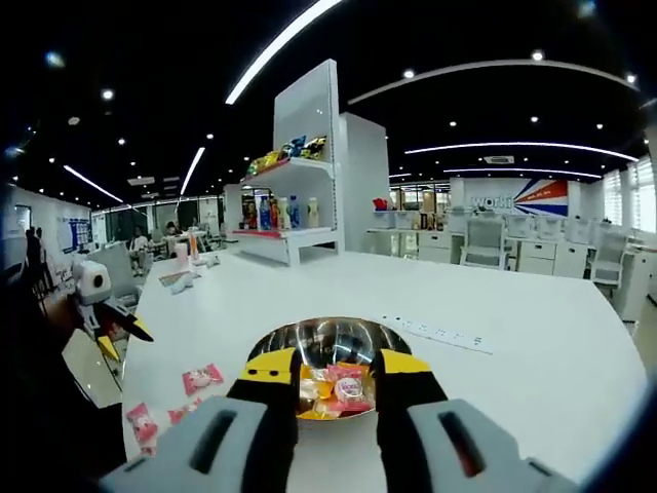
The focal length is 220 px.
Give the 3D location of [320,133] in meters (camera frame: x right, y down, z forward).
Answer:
(-0.106, -0.712, 1.216)

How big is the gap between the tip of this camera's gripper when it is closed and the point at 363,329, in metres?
0.18

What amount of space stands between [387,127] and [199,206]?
20.132 ft

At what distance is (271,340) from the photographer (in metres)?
0.28

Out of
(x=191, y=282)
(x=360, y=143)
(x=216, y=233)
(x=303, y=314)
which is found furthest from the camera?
(x=216, y=233)

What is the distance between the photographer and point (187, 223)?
19.079 feet

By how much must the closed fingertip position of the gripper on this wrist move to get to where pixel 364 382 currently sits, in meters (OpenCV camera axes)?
(0.024, 0.119, 0.113)

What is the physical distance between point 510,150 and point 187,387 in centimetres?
664.5

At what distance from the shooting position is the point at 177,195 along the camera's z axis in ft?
19.03

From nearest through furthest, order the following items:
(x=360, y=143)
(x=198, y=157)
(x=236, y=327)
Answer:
(x=236, y=327) < (x=360, y=143) < (x=198, y=157)

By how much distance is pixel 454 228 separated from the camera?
204.9 centimetres

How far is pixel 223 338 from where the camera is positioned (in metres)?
0.41

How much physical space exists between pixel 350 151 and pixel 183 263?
2577mm

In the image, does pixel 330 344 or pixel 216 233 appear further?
pixel 216 233

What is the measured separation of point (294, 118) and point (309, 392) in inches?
65.08

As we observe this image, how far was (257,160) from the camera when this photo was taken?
4.514 ft

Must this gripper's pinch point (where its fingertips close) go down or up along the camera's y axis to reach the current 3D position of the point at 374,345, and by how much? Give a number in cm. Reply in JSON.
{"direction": "down", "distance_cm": 7.5}

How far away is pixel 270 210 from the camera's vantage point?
1253 millimetres

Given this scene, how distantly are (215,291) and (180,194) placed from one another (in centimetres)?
744.3

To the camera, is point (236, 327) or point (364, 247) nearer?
point (236, 327)

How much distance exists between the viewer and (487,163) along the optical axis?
5.00 meters

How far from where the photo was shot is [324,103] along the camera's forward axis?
1.15 meters

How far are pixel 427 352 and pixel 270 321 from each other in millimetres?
365

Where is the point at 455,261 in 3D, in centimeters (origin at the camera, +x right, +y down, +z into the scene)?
(129.3, 15.3, 214.5)

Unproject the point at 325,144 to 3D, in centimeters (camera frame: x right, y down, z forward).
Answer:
(-7.1, -61.6, 119.4)

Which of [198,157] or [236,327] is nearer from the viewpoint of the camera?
[236,327]

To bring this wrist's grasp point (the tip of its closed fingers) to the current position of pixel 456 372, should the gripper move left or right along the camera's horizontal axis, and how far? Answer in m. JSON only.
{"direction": "right", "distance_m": 0.182}
